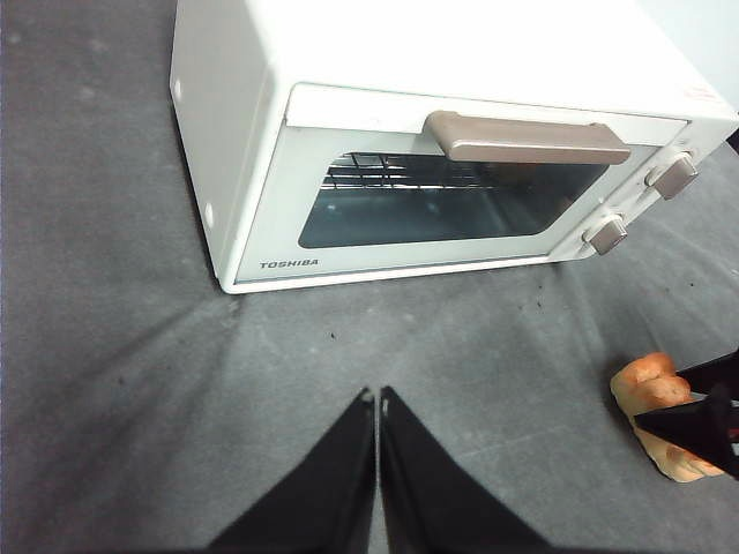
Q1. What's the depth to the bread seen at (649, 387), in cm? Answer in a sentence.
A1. From the viewpoint of this photo, the bread seen at (649, 387) is 43.6 centimeters away.

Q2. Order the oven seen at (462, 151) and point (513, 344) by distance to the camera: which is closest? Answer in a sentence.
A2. Between the oven seen at (462, 151) and point (513, 344), the one that comes first in depth is the oven seen at (462, 151).

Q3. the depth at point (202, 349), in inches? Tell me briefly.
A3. The range from the camera to point (202, 349) is 13.8 inches.

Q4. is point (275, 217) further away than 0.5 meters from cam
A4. no

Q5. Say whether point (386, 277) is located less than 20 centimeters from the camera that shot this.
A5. no

